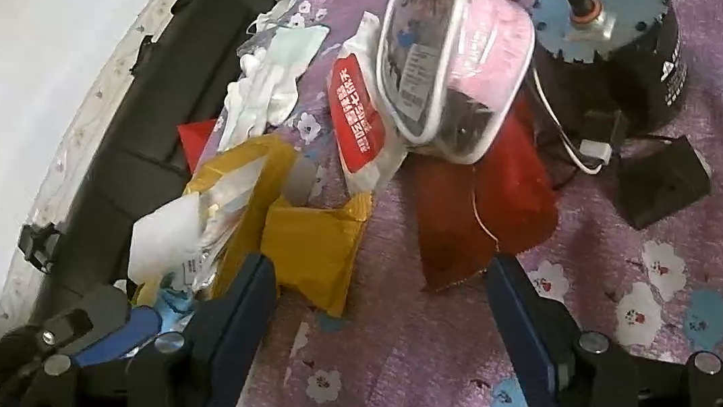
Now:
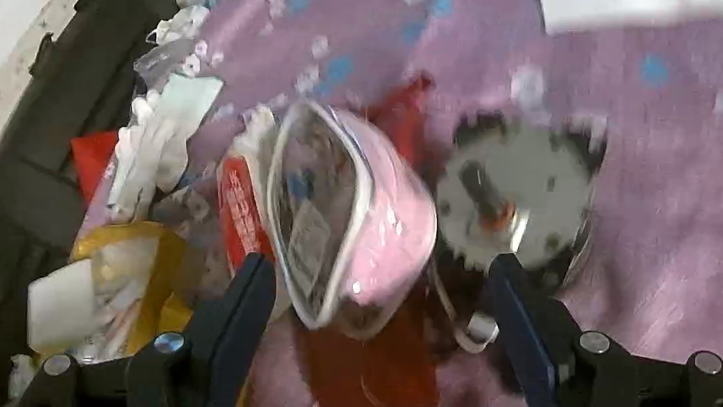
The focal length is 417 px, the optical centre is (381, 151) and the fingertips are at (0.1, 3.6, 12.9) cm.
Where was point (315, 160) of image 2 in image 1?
[419, 9]
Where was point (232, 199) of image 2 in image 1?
[342, 94]
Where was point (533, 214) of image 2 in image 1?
[620, 14]
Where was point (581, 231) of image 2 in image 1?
[664, 16]
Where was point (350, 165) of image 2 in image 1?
out of view
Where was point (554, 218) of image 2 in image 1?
[639, 11]
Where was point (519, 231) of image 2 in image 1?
[609, 24]
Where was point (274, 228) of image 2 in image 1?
[383, 91]
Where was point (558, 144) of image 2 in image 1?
out of view
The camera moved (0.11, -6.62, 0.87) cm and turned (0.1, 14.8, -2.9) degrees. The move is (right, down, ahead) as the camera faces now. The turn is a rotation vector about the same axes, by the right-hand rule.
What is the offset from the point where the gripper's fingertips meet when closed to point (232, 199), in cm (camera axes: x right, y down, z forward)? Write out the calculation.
Match in image 1: (342, 94)
Lens distortion: small
Corrected for the turn = (342, 94) rotated by (-0.1, -14.8, 2.9) degrees = (231, 87)
Disparity in y = 87 − 199 = -112 px
Pixels from centre = 87 − 151 = -64 px
Depth = (focal length × move down − pixels from centre × move ahead) / disparity = (417 × (-6.62) − (-64) × 0.87) / (-112) = (-2760.54 − (-55.68)) / (-112) = -2704.86 / (-112) = 24.2 cm
Right of the camera ≈ -9.1 cm
Down from the camera ≈ 2.9 cm
From the fingertips = (right, down, depth) − fingertips = (-9.1, 2.9, 24.2) − (0.1, 3.6, 12.9) = (-9.2, -0.7, 11.3) cm
Between the fingers? no
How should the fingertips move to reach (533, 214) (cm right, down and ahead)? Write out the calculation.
Match in image 1: (620, 14)
Lens distortion: too large to triangulate
Depth ≈ 12.9 cm
Right of the camera ≈ 5.0 cm
Down from the camera ≈ 2.1 cm
From the fingertips = (right, down, depth) − fingertips = (5.0, 2.1, 12.9) − (0.1, 3.6, 12.9) = (4.9, -1.5, 0.0) cm
Between the fingers? maybe
